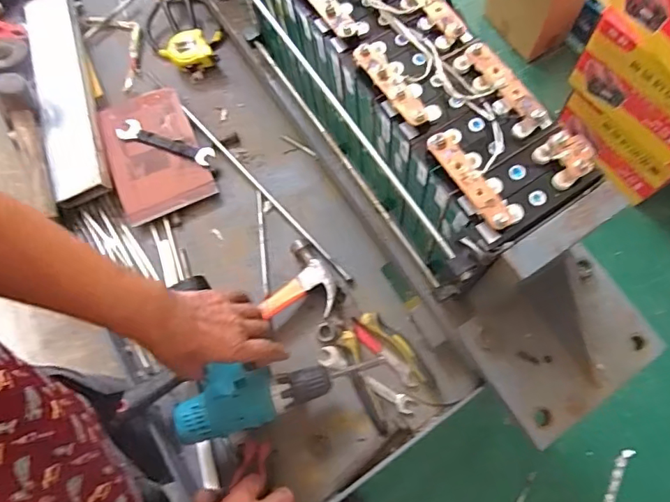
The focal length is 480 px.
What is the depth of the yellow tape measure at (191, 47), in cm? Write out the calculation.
Endpoints: (158, 52), (215, 52)
Actual span ≈ 9.8 cm
Span in pixels = 215 − 158 = 57 px
Depth = focal length × actual span ÷ span in pixels = 480 × 9.8 ÷ 57 = 82.5 cm
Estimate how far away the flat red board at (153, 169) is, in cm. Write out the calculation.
Endpoints: (129, 98), (174, 213)
Actual span ≈ 19.6 cm
Span in pixels = √((174 − 129)² + (213 − 98)²) = 123 px
Depth = focal length × actual span ÷ span in pixels = 480 × 19.6 ÷ 123 = 76.5 cm
